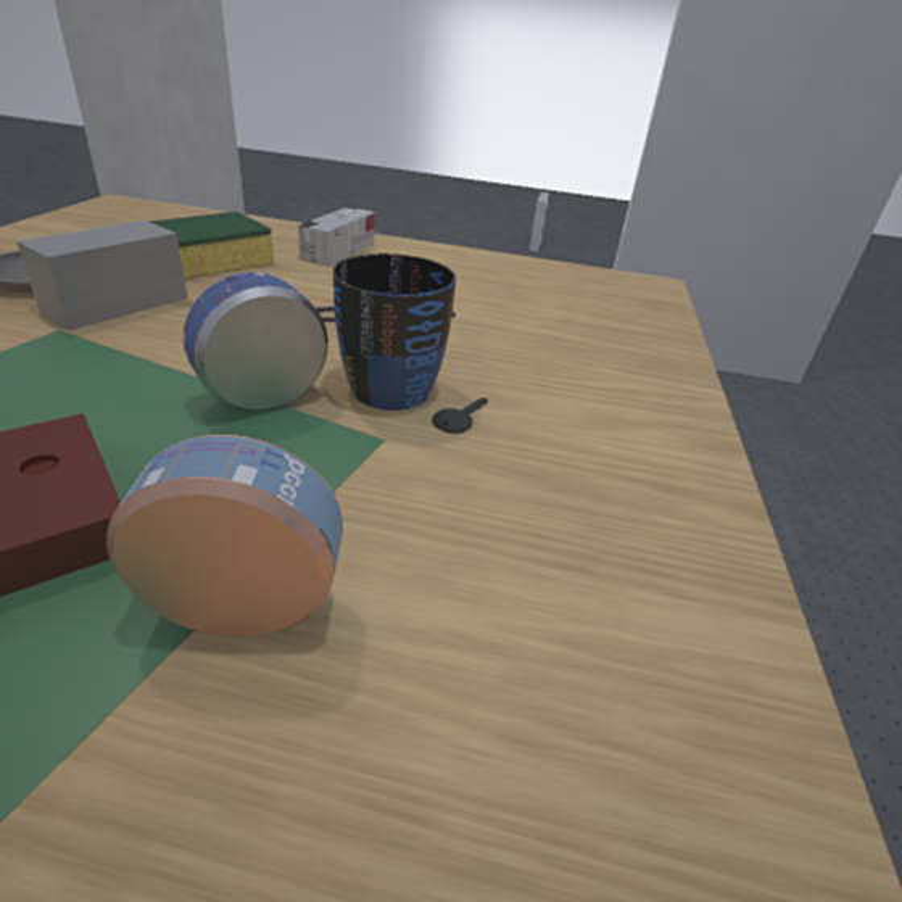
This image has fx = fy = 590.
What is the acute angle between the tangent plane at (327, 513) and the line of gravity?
23°
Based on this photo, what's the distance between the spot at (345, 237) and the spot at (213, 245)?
6 inches
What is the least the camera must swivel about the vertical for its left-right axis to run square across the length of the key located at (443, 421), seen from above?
34°
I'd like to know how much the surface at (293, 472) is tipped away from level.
37°
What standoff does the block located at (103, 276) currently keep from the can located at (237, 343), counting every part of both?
6 inches
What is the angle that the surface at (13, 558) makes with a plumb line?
0°
